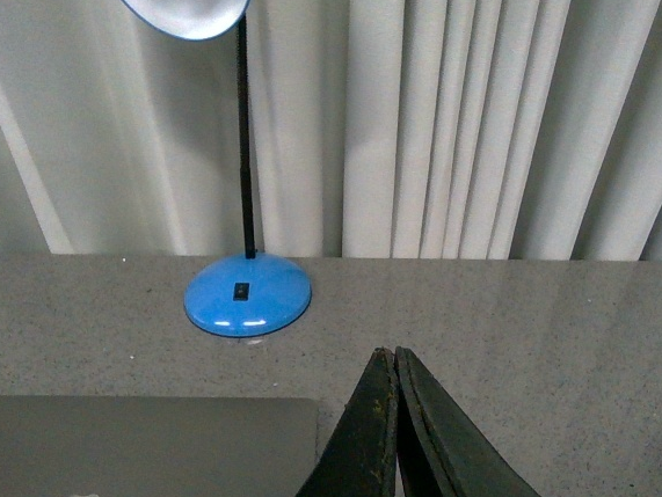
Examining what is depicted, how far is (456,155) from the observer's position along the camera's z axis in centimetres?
51.3

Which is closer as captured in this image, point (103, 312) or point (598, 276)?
point (103, 312)

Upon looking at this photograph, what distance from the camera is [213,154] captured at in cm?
55.8

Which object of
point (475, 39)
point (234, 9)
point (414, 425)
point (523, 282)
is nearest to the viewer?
point (414, 425)

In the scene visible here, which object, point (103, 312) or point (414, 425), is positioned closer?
point (414, 425)

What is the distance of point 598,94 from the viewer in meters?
0.475

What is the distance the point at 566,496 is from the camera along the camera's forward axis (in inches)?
12.55

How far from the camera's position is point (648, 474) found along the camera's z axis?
13.10 inches

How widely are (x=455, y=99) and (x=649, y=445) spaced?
0.355 m

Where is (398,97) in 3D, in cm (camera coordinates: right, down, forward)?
(6.9, -15.3, 47.0)

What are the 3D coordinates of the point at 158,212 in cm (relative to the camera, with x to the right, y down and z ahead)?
(-22.0, -4.6, 59.4)

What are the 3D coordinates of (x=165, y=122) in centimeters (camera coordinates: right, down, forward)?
(-17.8, -13.6, 50.3)

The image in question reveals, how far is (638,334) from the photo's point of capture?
0.467m

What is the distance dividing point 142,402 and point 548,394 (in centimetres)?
35.3

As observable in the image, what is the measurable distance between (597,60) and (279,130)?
33.4cm

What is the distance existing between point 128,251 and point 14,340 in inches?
7.78

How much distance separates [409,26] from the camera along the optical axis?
437 millimetres

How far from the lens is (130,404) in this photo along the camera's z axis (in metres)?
0.386

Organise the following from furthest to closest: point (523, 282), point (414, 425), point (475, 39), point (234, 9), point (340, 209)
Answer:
1. point (340, 209)
2. point (523, 282)
3. point (475, 39)
4. point (234, 9)
5. point (414, 425)

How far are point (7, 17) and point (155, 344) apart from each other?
34.6cm

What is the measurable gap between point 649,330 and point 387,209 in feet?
1.017

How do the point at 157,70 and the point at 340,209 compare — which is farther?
the point at 340,209

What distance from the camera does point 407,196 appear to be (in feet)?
1.772
